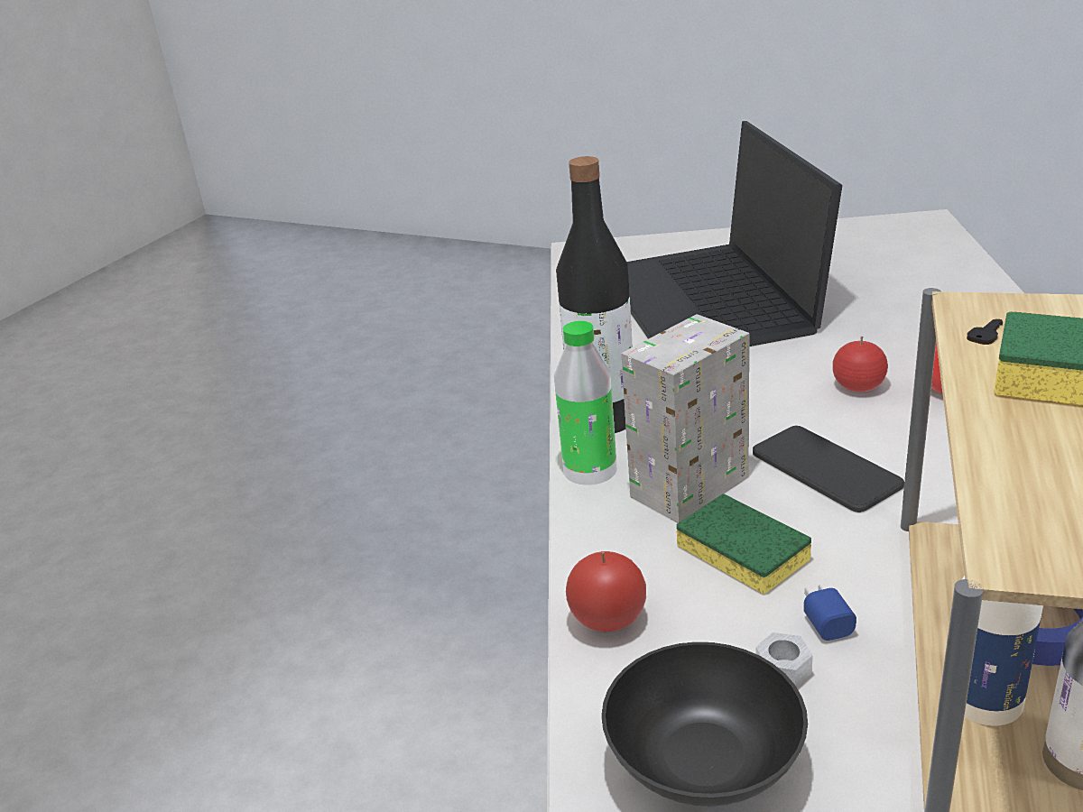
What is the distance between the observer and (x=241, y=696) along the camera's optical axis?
2208 mm

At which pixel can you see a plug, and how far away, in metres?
(829, 613), 0.860 metres

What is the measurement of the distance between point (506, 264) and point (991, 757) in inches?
136.02

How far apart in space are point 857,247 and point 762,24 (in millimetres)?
2101

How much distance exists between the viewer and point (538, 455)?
289.6cm

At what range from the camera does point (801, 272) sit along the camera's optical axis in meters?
1.347

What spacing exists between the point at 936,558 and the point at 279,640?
1.736 m

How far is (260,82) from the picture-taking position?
14.497 feet

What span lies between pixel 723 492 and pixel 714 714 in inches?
11.61

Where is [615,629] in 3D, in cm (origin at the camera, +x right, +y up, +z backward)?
(6.2, -18.7, -88.5)

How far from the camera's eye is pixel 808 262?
1327mm

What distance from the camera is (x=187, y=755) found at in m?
2.081

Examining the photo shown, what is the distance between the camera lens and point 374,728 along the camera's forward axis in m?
2.096

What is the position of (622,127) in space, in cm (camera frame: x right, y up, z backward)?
(29.0, 99.8, -378.5)

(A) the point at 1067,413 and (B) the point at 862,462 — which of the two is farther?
(B) the point at 862,462

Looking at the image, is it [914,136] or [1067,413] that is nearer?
[1067,413]

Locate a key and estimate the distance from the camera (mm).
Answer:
(985, 333), 789 mm

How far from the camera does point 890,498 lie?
1028 mm
